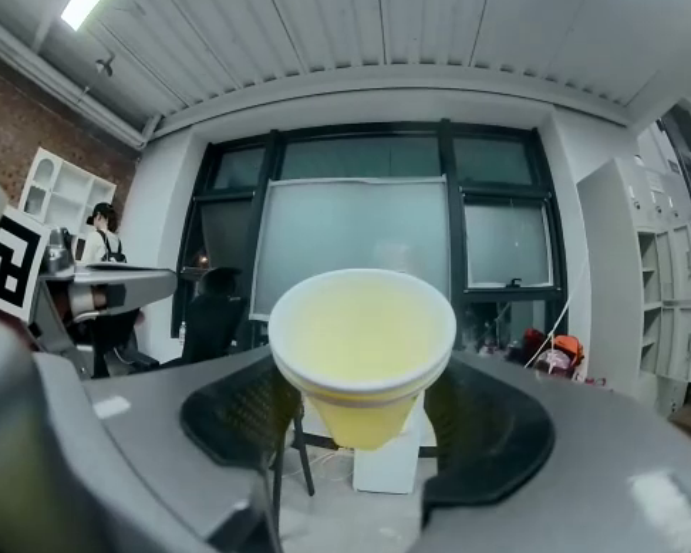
range to the spot at pixel column 492, row 273: 1.4 m
range to the spot at pixel column 189, row 91: 1.5 m
range to the spot at pixel column 512, row 270: 1.4 m
range to the spot at pixel column 221, row 158: 2.1 m
range to the spot at pixel column 437, row 182: 1.5 m
range to the spot at pixel column 489, row 162: 1.5 m
the spot at pixel column 435, row 131 depth value: 1.6 m
